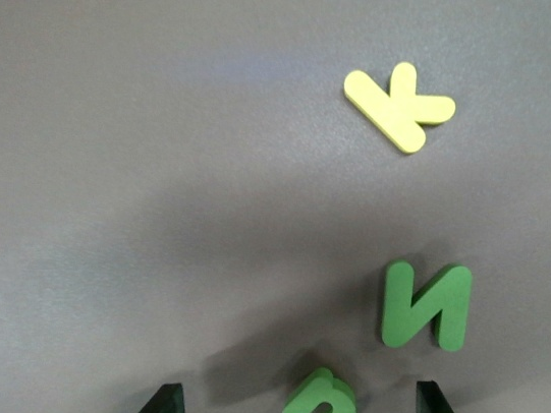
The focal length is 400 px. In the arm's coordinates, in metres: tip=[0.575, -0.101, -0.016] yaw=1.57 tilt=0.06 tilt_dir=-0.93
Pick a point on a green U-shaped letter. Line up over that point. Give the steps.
Green U-shaped letter: pixel (343, 408)
Going straight down, the gripper lands at: (301, 389)
Error right in the image ≈ 0.018 m
Error up in the image ≈ 0.000 m
Image right, in the arm's axes = (cos(yaw), sin(yaw)) = (cos(1.57), sin(1.57)) = (0.001, 1.000)
Image up, in the arm's axes = (-sin(yaw), cos(yaw)) = (-1.000, 0.001)
Move = error right · image right + error up · image up = 0.018 · (0.001, 1.000) + 0.000 · (-1.000, 0.001) = (0.000, 0.018) m
New position = tip + move = (0.575, -0.101) + (0.000, 0.018) = (0.575, -0.083) m
Length of the move = √(0.000² + 0.018²) = 0.018 m
Lined up already (within 0.02 m)? 0.018 < 0.02, so yes
